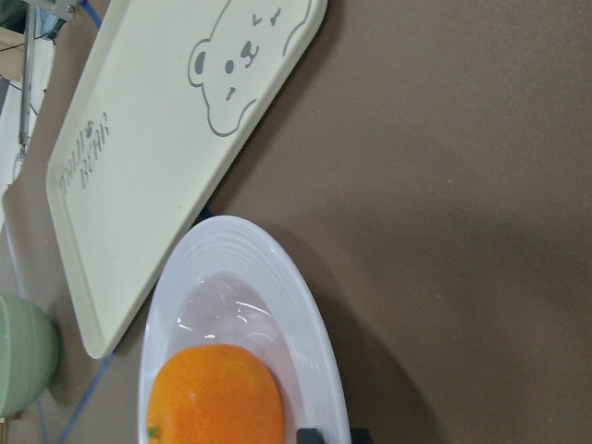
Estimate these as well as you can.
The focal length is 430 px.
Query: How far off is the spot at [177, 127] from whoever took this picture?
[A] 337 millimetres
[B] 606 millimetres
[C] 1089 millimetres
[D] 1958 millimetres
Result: A
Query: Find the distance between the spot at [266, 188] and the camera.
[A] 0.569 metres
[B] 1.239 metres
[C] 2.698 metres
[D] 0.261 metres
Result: D
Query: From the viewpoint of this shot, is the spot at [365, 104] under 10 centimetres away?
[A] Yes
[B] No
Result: B
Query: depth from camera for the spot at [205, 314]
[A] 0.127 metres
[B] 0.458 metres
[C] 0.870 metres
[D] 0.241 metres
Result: D
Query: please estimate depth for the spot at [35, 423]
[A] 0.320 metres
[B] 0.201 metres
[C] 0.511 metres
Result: C
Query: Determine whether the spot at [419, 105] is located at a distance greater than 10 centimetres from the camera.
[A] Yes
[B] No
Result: A
